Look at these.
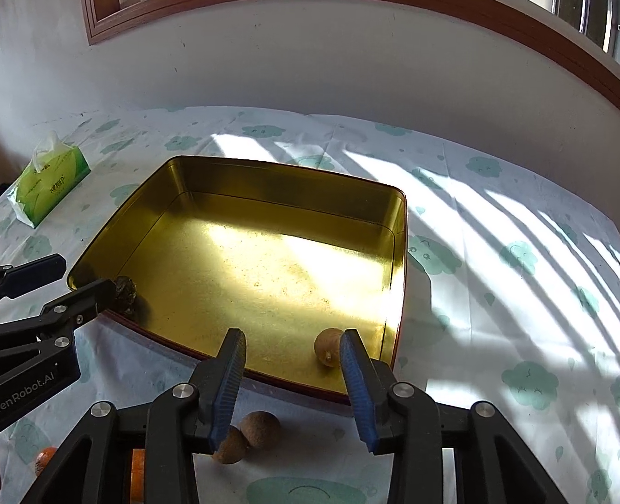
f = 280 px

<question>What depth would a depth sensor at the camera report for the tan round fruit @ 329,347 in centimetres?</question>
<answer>17.2 cm</answer>
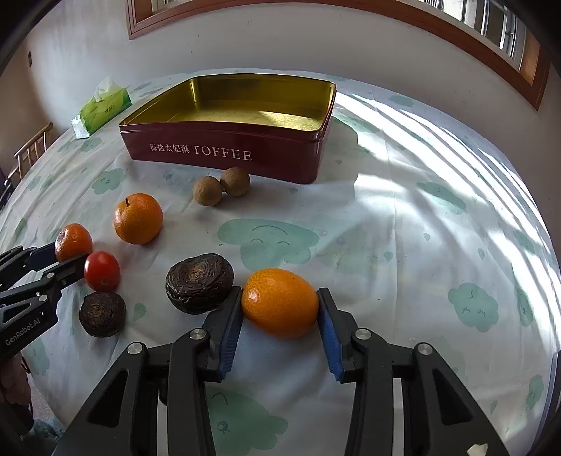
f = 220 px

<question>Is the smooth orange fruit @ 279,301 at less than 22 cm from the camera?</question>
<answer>yep</answer>
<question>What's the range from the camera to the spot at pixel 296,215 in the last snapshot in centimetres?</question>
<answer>16.4 cm</answer>
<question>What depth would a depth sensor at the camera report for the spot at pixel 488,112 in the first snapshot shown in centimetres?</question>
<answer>43.7 cm</answer>
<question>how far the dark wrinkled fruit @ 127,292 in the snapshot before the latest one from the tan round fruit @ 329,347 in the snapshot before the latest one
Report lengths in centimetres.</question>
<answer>15.7 cm</answer>
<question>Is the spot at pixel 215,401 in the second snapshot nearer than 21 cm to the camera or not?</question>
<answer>yep</answer>
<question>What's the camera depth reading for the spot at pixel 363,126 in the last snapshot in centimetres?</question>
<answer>25.7 cm</answer>
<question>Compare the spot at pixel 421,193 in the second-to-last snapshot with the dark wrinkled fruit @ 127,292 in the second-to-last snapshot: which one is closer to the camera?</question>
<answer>the dark wrinkled fruit @ 127,292 in the second-to-last snapshot</answer>
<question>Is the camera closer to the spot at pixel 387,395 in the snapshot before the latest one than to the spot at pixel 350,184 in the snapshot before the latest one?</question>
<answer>yep</answer>
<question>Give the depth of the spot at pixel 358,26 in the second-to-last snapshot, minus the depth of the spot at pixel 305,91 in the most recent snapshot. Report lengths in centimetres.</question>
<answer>14.6 cm</answer>
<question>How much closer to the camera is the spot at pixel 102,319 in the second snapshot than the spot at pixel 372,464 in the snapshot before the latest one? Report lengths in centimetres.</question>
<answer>4.4 cm</answer>
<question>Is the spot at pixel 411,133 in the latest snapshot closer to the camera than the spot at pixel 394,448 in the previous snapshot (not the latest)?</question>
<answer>nope</answer>
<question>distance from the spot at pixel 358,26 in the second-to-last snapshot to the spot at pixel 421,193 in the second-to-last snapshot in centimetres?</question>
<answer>36.7 cm</answer>
